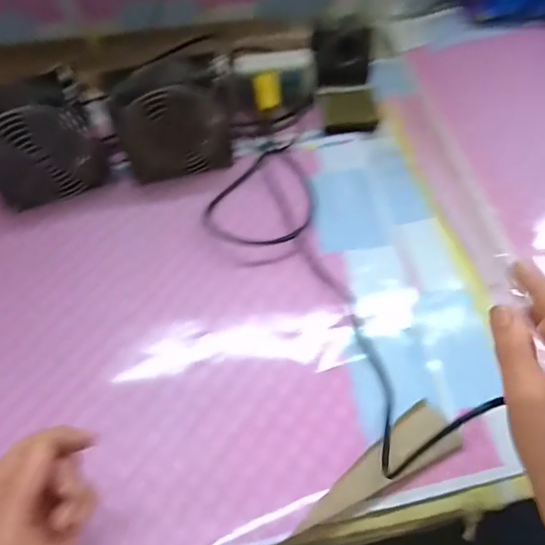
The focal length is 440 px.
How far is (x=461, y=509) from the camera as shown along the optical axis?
332 mm

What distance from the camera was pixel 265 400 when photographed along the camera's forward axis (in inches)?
14.53

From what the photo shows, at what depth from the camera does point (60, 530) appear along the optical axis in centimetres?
26.7

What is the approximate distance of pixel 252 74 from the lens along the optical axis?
21.02 inches

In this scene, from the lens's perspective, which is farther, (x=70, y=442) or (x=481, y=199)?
(x=481, y=199)

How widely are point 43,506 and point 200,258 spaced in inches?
9.83

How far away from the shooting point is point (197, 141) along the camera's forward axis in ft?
1.544

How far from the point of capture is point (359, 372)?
0.381 m

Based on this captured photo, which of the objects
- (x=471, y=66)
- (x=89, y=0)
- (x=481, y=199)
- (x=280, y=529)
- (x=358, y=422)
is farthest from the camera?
(x=471, y=66)

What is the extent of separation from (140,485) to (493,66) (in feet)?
2.280

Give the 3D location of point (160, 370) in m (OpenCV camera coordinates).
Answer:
(-0.098, 0.086, 0.384)

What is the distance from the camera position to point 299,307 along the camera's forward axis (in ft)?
1.365

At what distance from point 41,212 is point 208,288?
0.218 meters

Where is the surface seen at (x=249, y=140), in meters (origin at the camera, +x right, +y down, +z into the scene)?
(-0.027, -0.157, 0.521)

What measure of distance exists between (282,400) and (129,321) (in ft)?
0.536

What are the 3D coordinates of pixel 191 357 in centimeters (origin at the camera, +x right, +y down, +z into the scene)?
(-7.2, 7.6, 39.0)

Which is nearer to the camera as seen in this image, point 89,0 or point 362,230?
point 362,230

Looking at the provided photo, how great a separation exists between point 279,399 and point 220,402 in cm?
5.0

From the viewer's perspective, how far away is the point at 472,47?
64.2cm

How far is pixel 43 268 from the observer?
1.453ft

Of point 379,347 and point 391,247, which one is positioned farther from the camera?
point 391,247

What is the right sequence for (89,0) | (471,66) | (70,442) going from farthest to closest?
(471,66) → (89,0) → (70,442)

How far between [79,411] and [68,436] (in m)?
0.098
